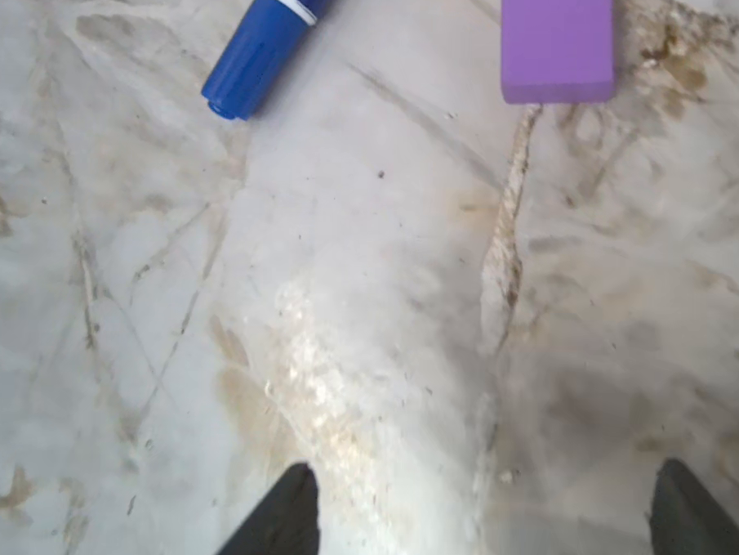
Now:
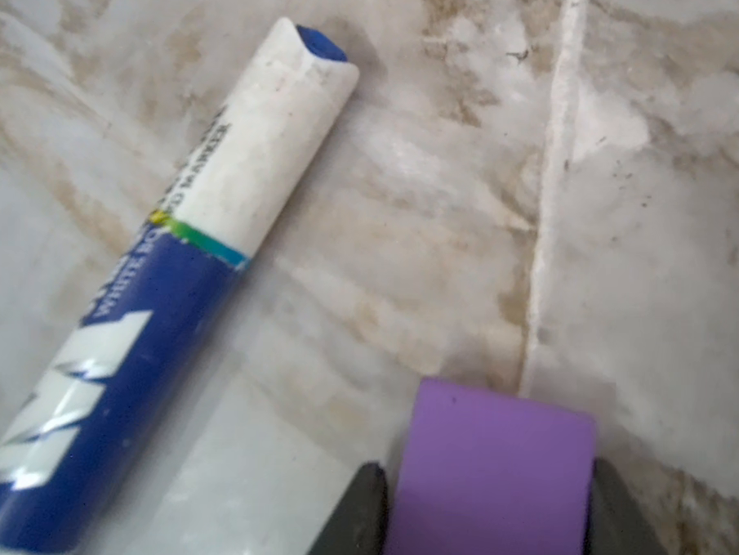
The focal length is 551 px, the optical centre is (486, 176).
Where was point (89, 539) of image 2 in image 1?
[320, 21]
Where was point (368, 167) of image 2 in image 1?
out of view
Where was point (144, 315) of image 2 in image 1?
out of view
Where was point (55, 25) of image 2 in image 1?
out of view
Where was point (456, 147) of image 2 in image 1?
out of view
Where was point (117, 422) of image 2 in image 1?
out of view
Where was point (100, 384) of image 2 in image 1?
out of view
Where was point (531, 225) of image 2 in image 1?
out of view
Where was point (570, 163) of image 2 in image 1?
out of view
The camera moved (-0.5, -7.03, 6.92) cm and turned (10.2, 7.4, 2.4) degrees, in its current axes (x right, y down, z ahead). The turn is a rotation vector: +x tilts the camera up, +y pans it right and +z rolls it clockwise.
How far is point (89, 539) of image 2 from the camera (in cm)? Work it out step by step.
Same point in image 1: (320, 21)
Lens distortion: small, but non-square pixels can throw off triangulation
Estimated depth ~ 9.8 cm
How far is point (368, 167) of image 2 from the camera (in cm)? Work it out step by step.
Same point in image 1: out of view, so can't triangulate
Estimated depth ~ 12.1 cm
